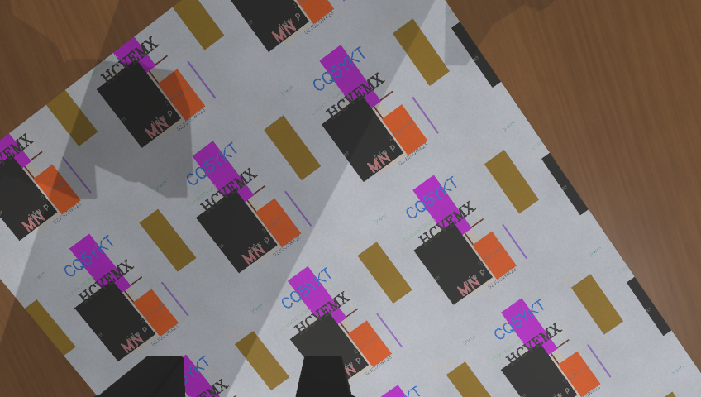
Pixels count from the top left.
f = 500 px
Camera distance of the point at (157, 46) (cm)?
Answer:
In this image, the depth of the point at (157, 46) is roughly 19.7 centimetres.
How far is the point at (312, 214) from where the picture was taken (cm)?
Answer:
The depth of the point at (312, 214) is 20.4 centimetres.
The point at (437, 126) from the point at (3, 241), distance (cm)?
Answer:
The 3D distance between the point at (437, 126) and the point at (3, 241) comes to 18.1 centimetres.
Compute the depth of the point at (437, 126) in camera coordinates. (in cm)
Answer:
The z-distance from the camera to the point at (437, 126) is 20.1 centimetres.
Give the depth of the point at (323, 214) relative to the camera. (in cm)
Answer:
The image puts the point at (323, 214) at a depth of 20.4 centimetres.
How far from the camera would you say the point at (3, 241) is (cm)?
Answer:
From the lens, the point at (3, 241) is about 20.4 centimetres away.
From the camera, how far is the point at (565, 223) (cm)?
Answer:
From the viewpoint of this photo, the point at (565, 223) is 20.6 centimetres away.
